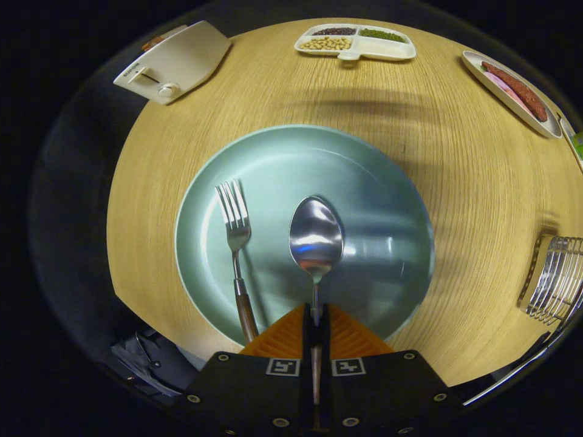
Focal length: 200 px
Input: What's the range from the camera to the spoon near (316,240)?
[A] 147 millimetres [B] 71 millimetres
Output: [A]
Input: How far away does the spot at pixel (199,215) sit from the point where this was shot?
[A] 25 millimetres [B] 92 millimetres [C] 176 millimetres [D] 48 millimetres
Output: [C]
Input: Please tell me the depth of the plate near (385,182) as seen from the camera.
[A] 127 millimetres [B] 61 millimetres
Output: [A]
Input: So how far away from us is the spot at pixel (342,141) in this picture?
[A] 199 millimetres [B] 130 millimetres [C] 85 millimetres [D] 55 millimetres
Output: [B]
